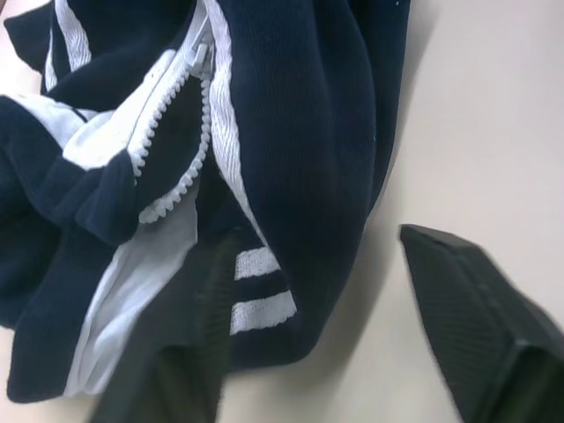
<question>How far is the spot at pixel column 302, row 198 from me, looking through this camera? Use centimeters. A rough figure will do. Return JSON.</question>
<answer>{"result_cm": 10}</answer>
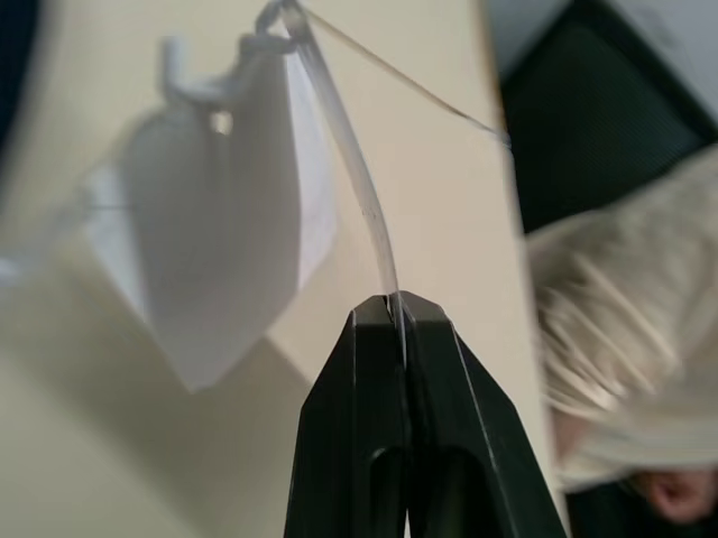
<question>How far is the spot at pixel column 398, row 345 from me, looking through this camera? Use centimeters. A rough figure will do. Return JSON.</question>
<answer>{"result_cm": 7}</answer>
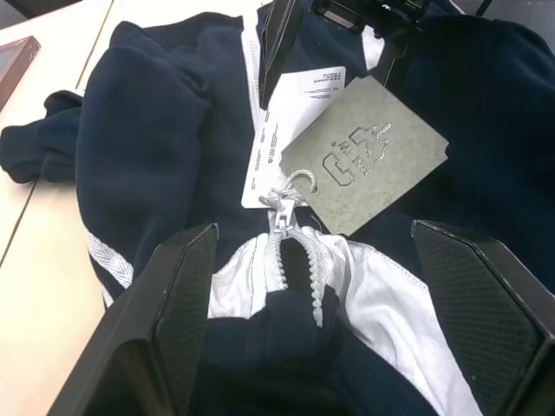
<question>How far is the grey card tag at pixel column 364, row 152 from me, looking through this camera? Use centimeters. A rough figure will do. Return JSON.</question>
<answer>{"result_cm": 18}</answer>
